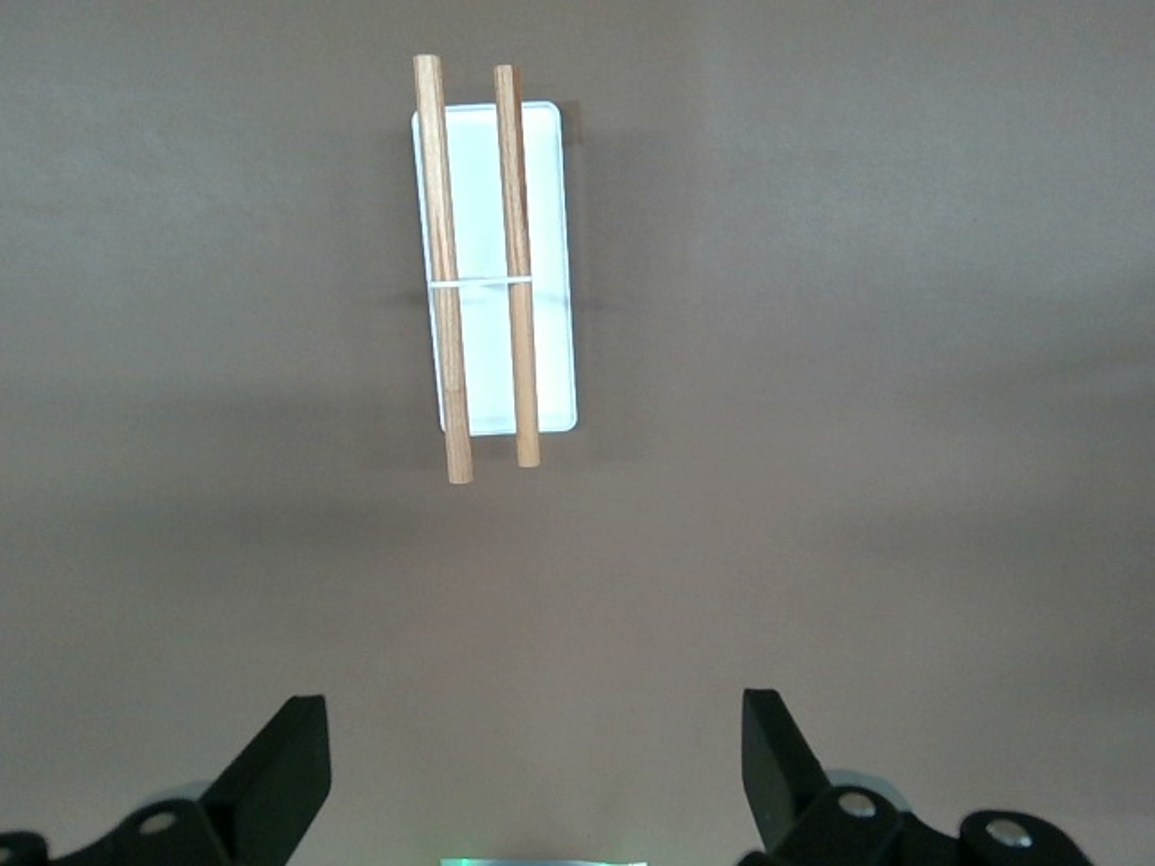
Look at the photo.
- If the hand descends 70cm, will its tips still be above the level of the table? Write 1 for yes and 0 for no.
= 0
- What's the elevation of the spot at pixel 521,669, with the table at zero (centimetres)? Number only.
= 0.0
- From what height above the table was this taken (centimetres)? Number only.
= 53.8
